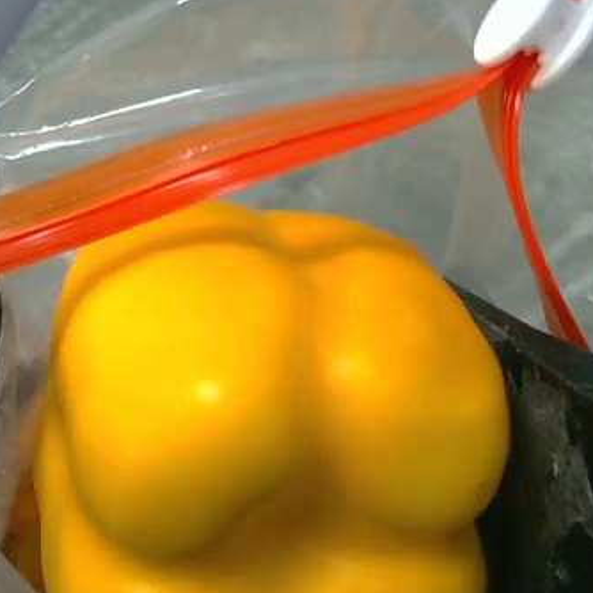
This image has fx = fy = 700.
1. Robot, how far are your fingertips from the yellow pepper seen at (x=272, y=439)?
2.8 in in a straight line.
